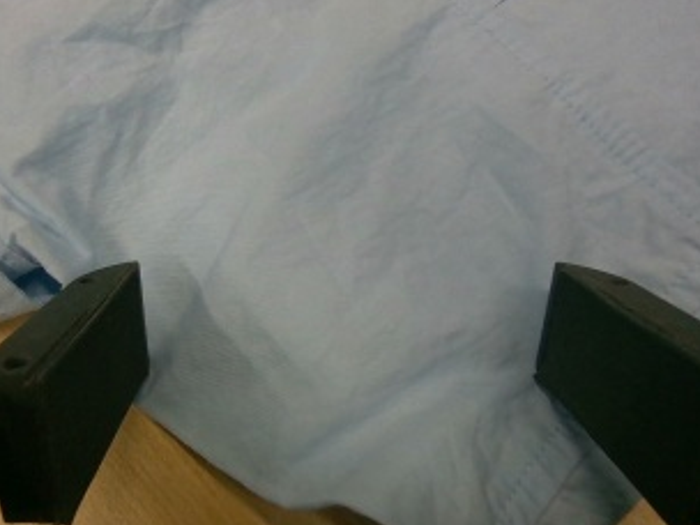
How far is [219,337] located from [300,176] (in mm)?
46

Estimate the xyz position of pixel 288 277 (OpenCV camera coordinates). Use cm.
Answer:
(-1.4, 0.3, 11.4)

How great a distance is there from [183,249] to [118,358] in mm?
40

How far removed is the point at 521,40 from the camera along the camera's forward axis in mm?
151

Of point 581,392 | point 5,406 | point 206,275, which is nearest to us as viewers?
point 5,406

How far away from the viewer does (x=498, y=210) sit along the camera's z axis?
126 millimetres

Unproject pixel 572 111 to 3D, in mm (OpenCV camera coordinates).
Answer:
(58, -40, 139)

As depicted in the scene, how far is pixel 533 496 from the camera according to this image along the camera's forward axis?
9.8cm

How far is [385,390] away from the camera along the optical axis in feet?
0.341

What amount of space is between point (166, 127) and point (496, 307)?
100 millimetres

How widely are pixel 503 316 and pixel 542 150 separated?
1.88 inches

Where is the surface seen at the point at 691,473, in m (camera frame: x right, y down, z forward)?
(0.045, 0.028, 0.072)

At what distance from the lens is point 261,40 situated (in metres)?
0.154

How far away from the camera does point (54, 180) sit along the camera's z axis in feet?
0.401

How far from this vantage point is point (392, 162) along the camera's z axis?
133 millimetres

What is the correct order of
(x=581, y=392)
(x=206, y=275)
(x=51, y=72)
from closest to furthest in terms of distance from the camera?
(x=581, y=392) < (x=206, y=275) < (x=51, y=72)

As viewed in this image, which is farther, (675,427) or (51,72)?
(51,72)

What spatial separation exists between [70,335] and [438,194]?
9.1 cm

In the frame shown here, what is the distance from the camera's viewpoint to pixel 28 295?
0.366ft

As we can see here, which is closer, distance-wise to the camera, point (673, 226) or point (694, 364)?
point (694, 364)

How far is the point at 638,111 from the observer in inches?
5.35

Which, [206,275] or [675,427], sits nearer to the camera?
[675,427]

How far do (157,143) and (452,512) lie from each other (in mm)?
114
